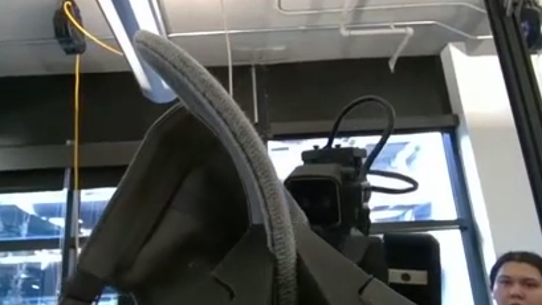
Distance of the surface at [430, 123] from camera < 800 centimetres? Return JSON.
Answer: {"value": true}
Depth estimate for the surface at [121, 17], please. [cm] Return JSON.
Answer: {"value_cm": 201.0}
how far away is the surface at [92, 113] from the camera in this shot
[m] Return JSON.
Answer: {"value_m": 3.536}
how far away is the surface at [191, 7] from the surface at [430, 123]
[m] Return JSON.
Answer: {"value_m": 2.141}
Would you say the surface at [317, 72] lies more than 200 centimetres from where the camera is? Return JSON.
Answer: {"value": true}
